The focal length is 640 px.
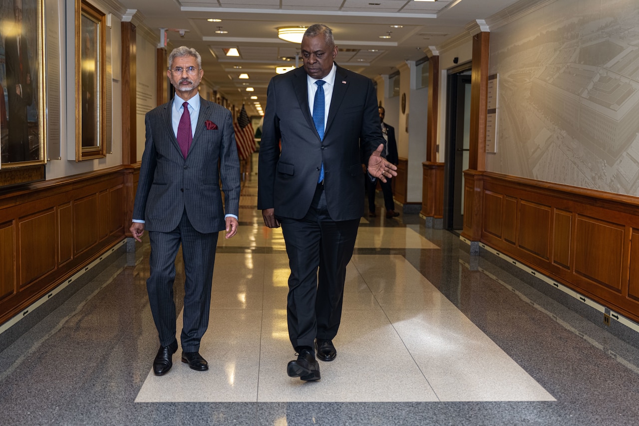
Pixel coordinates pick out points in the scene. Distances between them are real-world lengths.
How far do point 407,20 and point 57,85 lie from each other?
4107mm

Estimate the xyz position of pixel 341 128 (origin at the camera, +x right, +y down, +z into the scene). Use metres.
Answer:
(0.11, -0.43, 3.25)

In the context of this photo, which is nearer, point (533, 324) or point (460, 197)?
point (533, 324)

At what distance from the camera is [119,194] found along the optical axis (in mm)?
7188

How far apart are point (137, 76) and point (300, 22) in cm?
217

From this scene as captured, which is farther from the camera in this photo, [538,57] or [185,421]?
[538,57]

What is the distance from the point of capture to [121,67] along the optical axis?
734 cm

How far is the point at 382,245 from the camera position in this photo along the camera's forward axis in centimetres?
774

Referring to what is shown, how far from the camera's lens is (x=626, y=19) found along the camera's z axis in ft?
14.5

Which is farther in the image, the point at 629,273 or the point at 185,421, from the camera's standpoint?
the point at 629,273

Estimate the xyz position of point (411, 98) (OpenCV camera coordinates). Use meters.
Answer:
(1.65, -2.05, 11.48)

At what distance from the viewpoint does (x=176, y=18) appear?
760cm

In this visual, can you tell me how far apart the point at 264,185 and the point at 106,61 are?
387cm

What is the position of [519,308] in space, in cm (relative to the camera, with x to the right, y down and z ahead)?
(155, 74, 495)

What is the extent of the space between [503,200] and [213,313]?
3.68 meters

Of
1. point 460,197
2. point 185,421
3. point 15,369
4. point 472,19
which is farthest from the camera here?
point 460,197

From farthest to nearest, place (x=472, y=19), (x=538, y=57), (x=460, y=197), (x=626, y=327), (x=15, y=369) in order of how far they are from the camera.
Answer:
(x=460, y=197) > (x=472, y=19) > (x=538, y=57) > (x=626, y=327) > (x=15, y=369)

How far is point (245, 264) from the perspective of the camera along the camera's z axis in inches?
252

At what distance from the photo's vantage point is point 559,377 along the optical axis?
3438 millimetres

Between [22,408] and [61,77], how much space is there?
10.2 ft

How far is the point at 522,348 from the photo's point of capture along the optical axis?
3.93m

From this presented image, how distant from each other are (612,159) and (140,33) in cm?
586

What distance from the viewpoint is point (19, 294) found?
4156 millimetres
